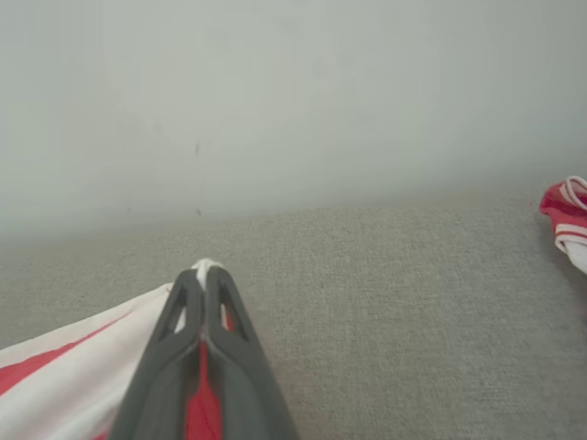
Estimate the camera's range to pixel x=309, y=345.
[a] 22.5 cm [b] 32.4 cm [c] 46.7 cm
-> a
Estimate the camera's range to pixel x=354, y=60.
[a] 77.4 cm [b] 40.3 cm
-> b
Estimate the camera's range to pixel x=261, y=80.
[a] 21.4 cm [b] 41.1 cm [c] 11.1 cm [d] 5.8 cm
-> b
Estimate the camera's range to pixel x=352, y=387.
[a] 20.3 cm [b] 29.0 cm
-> a
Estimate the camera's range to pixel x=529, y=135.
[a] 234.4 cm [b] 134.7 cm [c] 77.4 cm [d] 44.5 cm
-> d
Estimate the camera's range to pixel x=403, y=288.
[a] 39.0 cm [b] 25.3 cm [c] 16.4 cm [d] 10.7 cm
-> b
